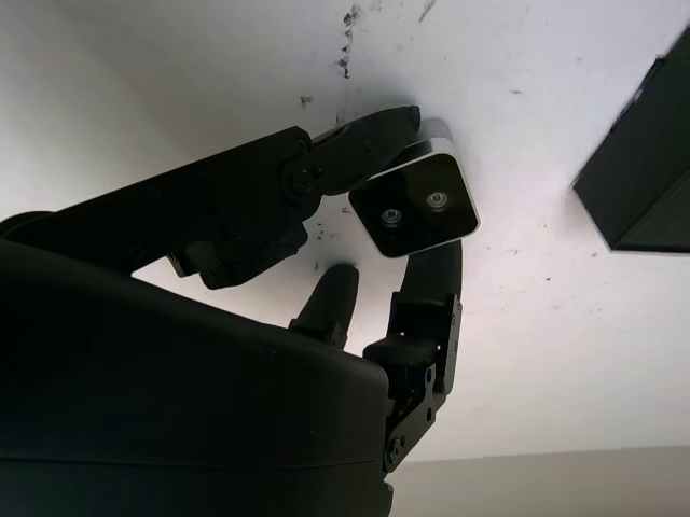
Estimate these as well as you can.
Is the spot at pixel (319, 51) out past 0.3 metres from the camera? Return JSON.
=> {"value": false}
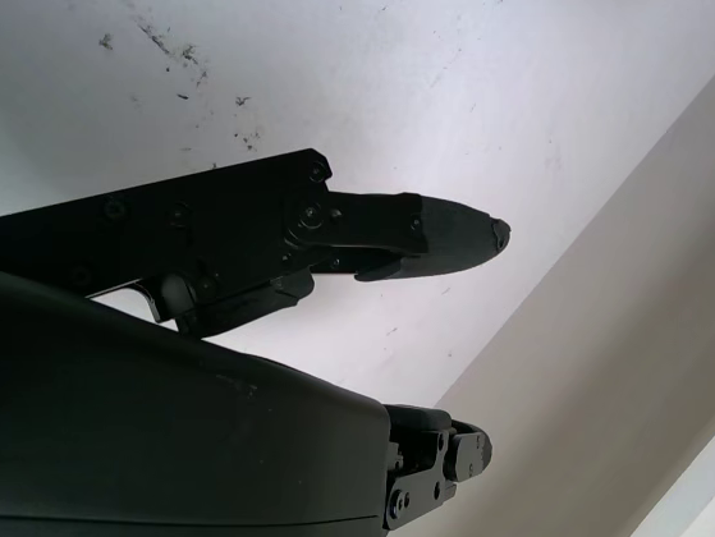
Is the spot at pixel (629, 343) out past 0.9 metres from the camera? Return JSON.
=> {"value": false}
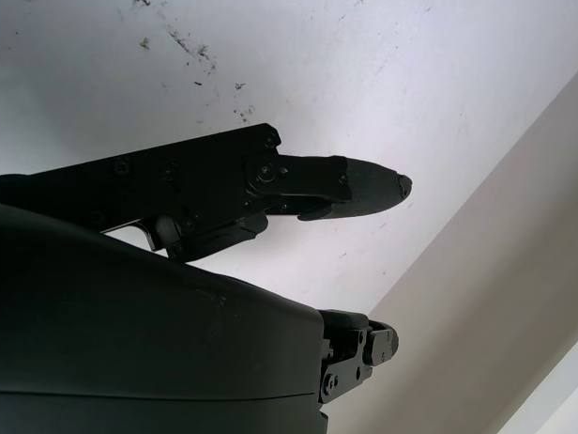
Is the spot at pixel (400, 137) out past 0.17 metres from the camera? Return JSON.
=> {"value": true}
